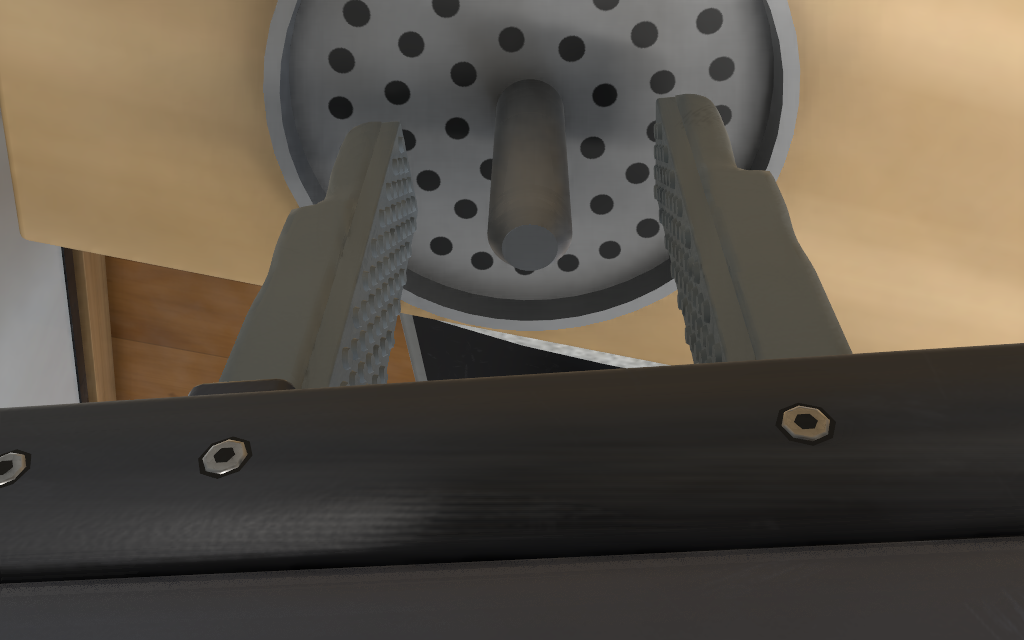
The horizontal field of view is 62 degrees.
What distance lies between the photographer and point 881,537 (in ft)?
0.21

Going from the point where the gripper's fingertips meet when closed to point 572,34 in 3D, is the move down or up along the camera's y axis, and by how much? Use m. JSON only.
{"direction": "up", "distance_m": 0.024}

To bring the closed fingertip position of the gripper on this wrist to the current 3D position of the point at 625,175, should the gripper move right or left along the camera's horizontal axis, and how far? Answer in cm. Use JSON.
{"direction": "right", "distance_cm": 2.1}

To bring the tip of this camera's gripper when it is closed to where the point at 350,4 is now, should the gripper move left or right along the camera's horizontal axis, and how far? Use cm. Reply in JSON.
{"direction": "left", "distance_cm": 3.5}

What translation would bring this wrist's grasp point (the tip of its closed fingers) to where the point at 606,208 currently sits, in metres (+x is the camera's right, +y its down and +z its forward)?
(0.017, 0.006, 0.028)

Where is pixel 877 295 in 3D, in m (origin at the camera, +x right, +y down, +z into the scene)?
(0.090, -0.006, 0.208)

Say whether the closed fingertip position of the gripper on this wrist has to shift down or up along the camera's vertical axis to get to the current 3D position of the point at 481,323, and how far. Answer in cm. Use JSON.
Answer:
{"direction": "down", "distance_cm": 3.2}

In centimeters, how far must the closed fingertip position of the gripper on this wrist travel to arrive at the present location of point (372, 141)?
3.1

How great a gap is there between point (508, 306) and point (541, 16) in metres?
0.07

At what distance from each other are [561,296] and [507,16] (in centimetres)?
6.9

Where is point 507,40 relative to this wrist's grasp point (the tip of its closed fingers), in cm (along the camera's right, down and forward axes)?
(-0.5, -2.4, 0.4)

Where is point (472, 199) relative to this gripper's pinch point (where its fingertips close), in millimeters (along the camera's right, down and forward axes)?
(-12, 4, 28)

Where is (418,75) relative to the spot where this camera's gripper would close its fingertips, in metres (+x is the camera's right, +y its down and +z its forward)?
(-0.023, -0.018, 0.010)

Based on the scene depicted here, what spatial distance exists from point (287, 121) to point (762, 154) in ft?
0.32

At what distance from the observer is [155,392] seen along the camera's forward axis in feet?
4.75

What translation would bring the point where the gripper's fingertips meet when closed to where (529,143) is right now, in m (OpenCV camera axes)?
(-0.001, 0.000, -0.012)

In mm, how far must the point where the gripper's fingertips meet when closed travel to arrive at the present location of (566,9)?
29

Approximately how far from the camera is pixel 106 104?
0.590ft

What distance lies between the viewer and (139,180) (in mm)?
191

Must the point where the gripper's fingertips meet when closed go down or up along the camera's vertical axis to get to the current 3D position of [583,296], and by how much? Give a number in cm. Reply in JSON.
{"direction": "down", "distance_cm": 2.5}
